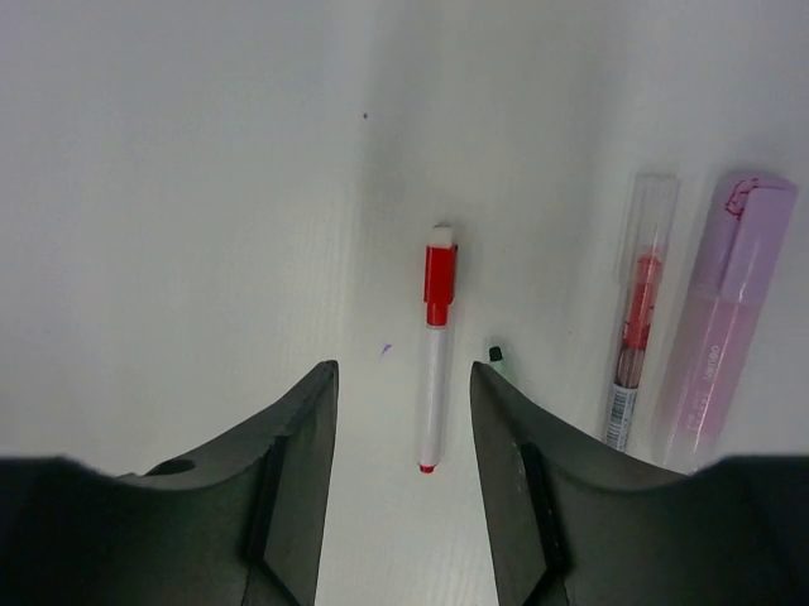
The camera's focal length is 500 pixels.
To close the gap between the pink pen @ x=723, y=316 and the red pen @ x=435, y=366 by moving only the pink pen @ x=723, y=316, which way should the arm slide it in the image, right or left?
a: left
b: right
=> a: left
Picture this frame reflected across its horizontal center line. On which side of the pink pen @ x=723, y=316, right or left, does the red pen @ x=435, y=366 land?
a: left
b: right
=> a: left
